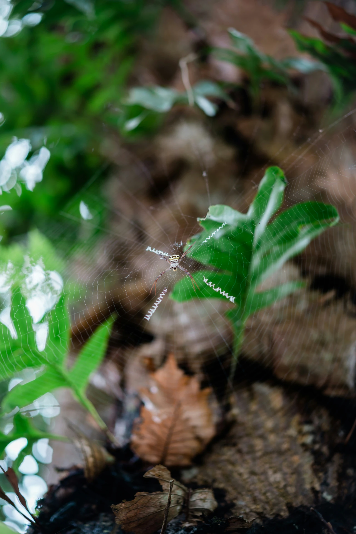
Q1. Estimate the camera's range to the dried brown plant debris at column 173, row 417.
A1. 10.0 inches.

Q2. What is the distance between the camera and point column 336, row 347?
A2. 11.4 inches.

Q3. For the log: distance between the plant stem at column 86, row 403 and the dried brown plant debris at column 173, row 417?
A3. 2.6 inches.

